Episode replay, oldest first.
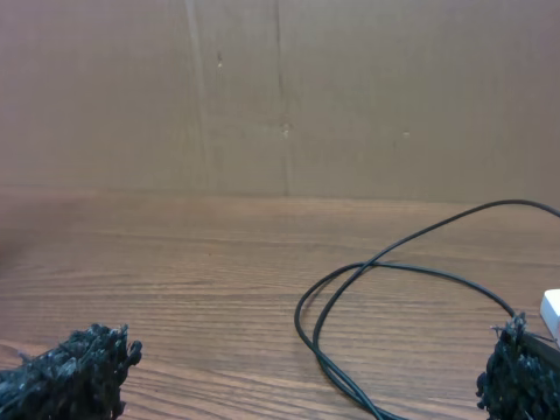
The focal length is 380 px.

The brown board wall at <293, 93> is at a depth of 0.592 m.
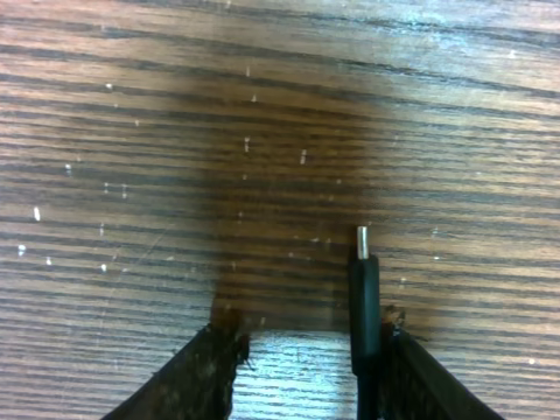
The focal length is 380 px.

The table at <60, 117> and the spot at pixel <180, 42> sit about 0.033 m from each other.
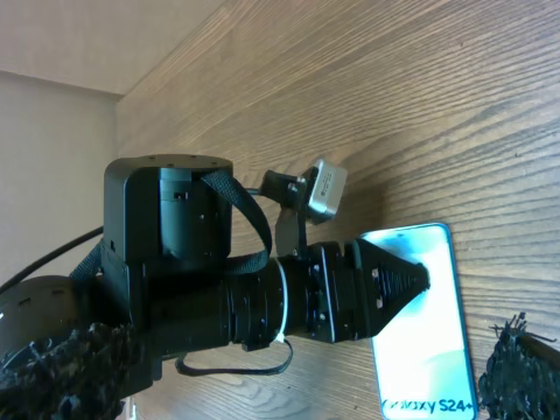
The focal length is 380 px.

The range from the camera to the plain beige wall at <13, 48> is 0.672 m.
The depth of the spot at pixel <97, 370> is 0.086 m.
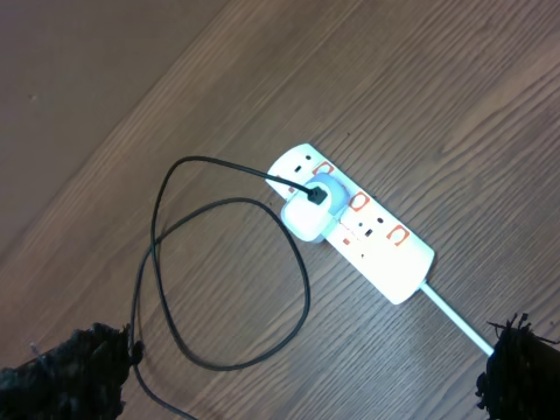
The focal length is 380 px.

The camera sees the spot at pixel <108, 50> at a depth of 0.501 m.
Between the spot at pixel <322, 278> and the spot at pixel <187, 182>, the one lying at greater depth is the spot at pixel <187, 182>.
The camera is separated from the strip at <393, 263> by 0.363 m.
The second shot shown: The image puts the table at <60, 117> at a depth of 0.090 m.
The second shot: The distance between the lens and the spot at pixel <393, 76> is 0.080 m.
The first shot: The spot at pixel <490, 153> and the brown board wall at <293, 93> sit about 0.315 m from each other.
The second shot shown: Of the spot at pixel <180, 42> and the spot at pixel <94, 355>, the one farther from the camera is the spot at pixel <94, 355>.
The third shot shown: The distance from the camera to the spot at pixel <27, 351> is 0.184 m.
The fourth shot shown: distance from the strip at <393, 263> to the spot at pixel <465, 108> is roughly 0.187 m
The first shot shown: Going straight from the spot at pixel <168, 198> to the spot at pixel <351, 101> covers 0.362 m.
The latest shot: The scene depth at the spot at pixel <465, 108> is 0.392 m.
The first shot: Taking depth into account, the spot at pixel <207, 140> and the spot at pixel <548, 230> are 0.544 m apart.
